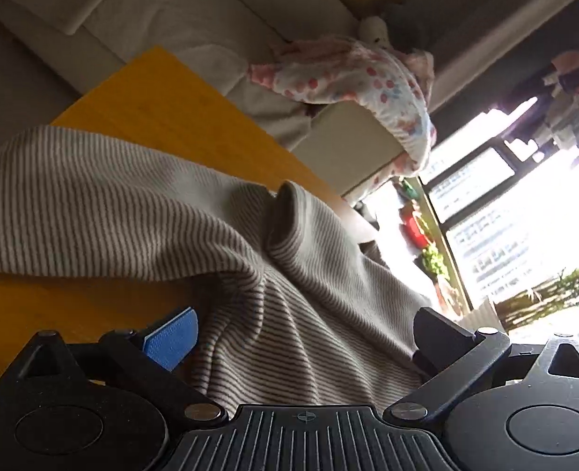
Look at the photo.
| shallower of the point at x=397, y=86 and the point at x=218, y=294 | The point at x=218, y=294. |
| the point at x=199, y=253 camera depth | 19.8 cm. |
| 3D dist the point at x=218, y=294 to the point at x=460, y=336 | 15.2 cm. |
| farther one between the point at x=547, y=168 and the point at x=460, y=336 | The point at x=547, y=168. |
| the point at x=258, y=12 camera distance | 121.1 cm. |
